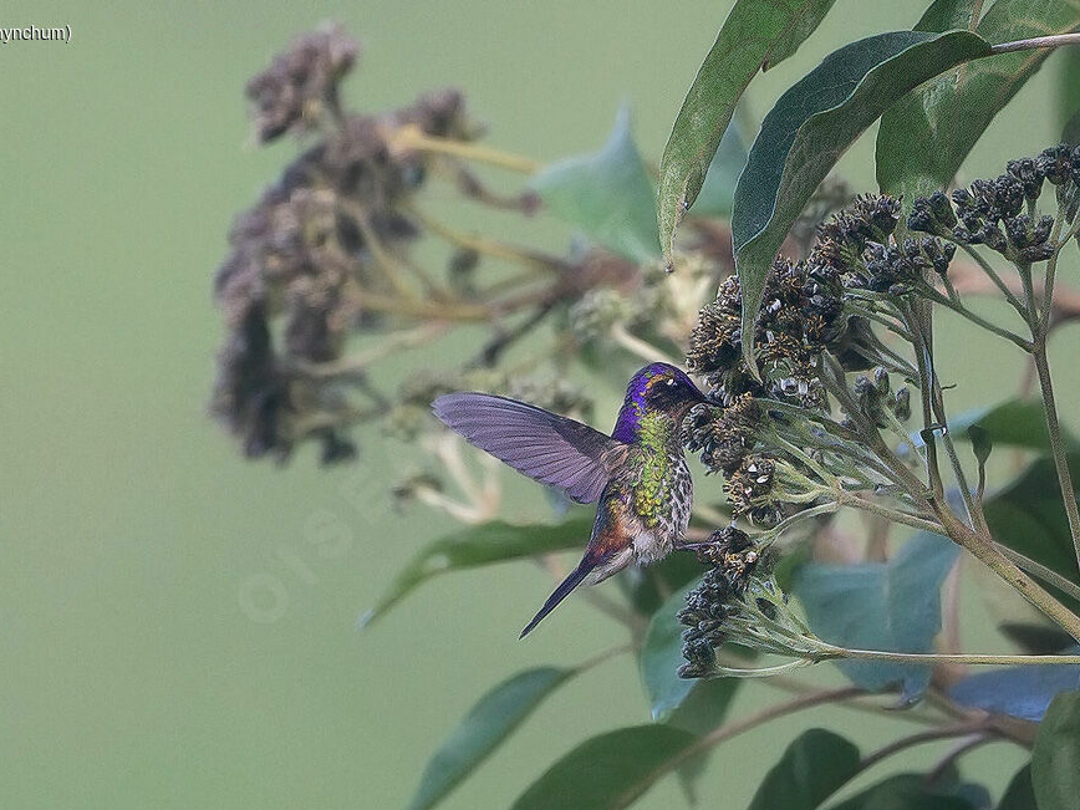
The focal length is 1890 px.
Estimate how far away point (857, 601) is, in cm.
59.7
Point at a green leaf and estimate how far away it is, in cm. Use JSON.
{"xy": [823, 141], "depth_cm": 46.6}
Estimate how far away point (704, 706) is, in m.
0.700
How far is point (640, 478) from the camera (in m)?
0.556
